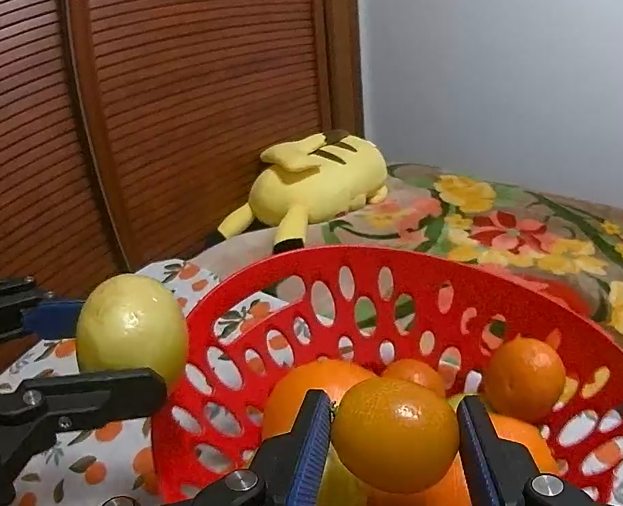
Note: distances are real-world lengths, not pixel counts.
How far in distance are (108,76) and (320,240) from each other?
59.3 cm

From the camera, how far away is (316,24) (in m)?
1.101

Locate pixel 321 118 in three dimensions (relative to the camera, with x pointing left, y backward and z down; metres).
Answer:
(-0.019, -1.247, -0.412)

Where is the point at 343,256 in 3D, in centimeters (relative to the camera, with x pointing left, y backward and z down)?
(-2.2, -28.4, 0.2)

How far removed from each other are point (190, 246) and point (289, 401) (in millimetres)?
850

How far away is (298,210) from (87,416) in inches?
33.75

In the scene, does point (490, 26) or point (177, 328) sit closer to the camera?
point (177, 328)

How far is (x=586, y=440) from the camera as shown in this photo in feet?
0.542

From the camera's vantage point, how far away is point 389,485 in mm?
103

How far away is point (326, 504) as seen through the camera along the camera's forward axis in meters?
0.134

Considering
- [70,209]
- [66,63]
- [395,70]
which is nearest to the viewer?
[66,63]

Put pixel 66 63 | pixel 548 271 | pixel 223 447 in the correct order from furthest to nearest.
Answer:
pixel 548 271
pixel 66 63
pixel 223 447

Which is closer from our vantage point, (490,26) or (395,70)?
(490,26)

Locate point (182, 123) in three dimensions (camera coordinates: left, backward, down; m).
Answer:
(0.298, -0.894, -0.291)

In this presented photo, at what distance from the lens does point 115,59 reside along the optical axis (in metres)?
0.720

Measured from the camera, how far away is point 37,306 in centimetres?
16.6

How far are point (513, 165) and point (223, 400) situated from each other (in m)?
2.035

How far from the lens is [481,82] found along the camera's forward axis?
179.8 centimetres

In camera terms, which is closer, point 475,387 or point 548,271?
point 475,387

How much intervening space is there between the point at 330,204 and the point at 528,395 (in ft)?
2.811

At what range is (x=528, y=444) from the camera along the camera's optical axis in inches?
5.51

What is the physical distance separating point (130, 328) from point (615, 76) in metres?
1.980

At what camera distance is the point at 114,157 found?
781 mm
